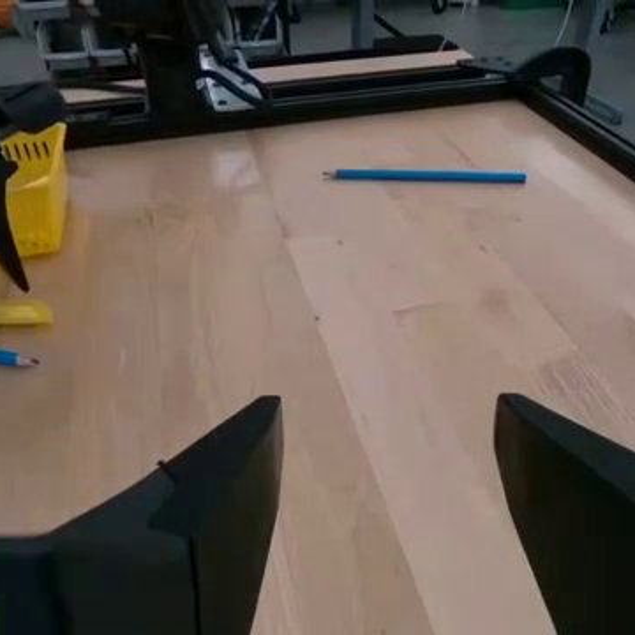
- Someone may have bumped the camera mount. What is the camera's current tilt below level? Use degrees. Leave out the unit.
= 41
